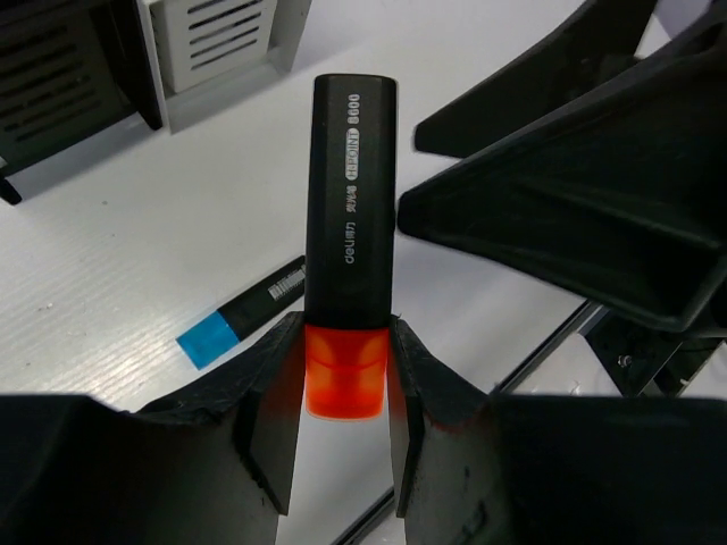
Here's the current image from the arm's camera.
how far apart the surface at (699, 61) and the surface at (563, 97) 9.6 cm
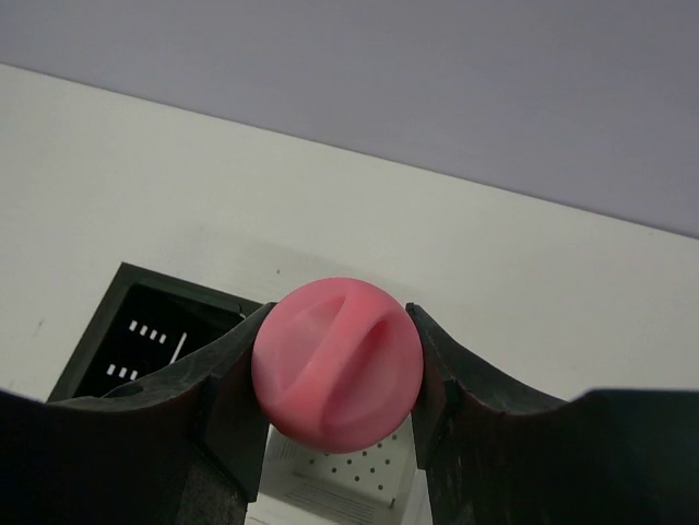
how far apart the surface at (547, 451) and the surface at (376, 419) 5.9 cm
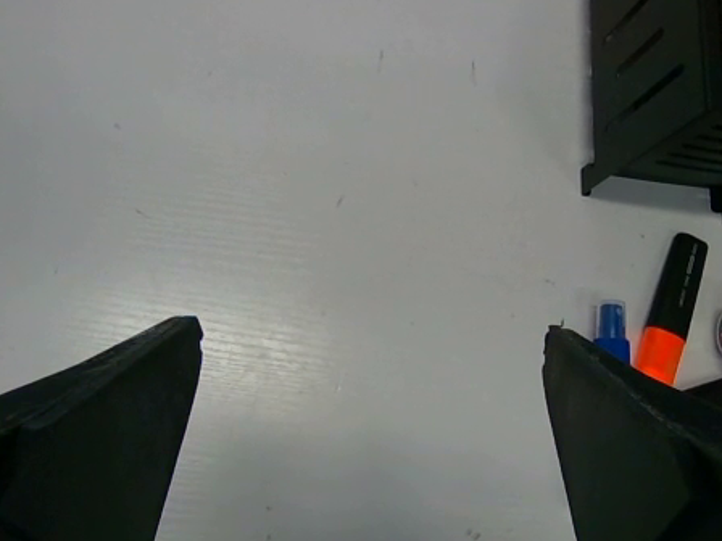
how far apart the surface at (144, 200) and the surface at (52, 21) 12.8 cm
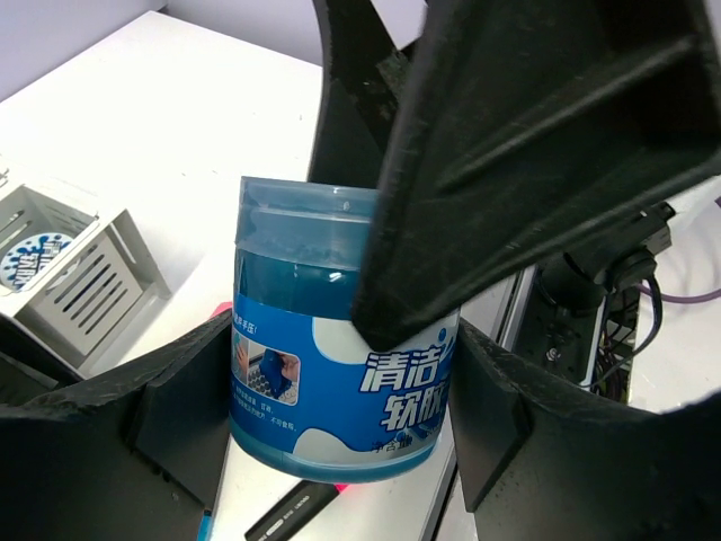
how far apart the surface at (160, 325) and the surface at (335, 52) 34.5 cm
